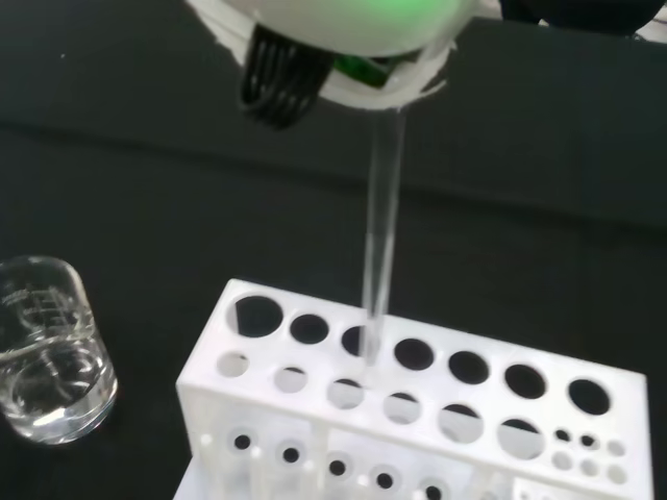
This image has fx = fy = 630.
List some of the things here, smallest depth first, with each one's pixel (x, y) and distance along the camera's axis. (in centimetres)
white test tube rack: [277, 401], 30.8 cm
glass beaker: [57, 376], 36.0 cm

